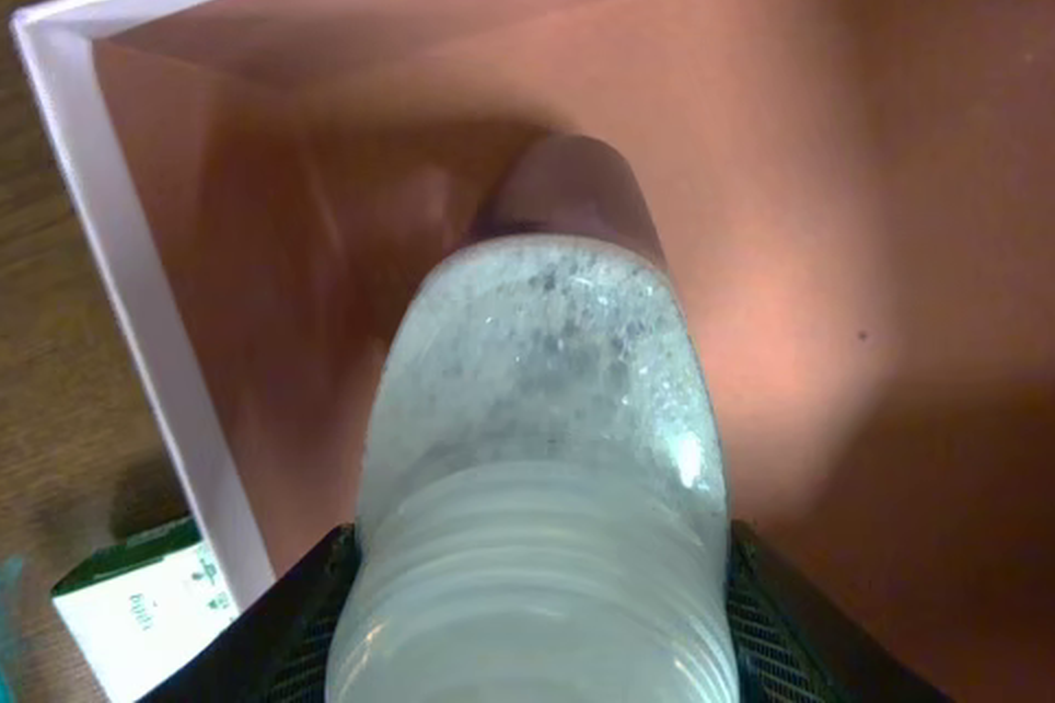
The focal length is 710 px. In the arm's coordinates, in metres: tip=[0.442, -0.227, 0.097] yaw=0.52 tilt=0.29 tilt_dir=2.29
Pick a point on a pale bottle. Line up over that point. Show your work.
Pale bottle: at (537, 419)
Going straight down, the gripper lands at: (571, 369)
Offset right in the picture ≈ 0.000 m
Offset up in the picture ≈ 0.023 m (as if seen from straight overhead; perspective puts the point's pixel below the landing spot)
Picture right, in the arm's axes = (cos(yaw), sin(yaw)) = (cos(0.52), sin(0.52)) = (0.868, 0.497)
Picture up, in the arm's axes = (-sin(yaw), cos(yaw)) = (-0.497, 0.868)
Move = offset right × picture right + offset up × picture up = 0.000 × (0.868, 0.497) + 0.023 × (-0.497, 0.868) = (-0.011, 0.020) m
New position = tip + move = (0.442, -0.227) + (-0.011, 0.020) = (0.431, -0.207) m
Distance to move = √((-0.011)² + 0.020²) = 0.023 m
Already lined up (within 0.02 m)? 0.023 ≥ 0.02, so no
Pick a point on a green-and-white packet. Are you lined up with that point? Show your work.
Green-and-white packet: at (143, 605)
Going straight down, the gripper lands at: (571, 369)
Offset right in the picture ≈ -0.112 m
Offset up in the picture ≈ -0.061 m
Picture right, in the arm's axes = (cos(yaw), sin(yaw)) = (cos(0.52), sin(0.52)) = (0.868, 0.497)
Picture up, in the arm's axes = (-sin(yaw), cos(yaw)) = (-0.497, 0.868)
Move = offset right × picture right + offset up × picture up = -0.112 × (0.868, 0.497) + (-0.061) × (-0.497, 0.868) = (-0.067, -0.109) m
New position = tip + move = (0.442, -0.227) + (-0.067, -0.109) = (0.375, -0.336) m
Distance to move = √((-0.067)² + (-0.109)²) = 0.128 m
Lined up (within 0.02 m)? 0.128 ≥ 0.02, so no
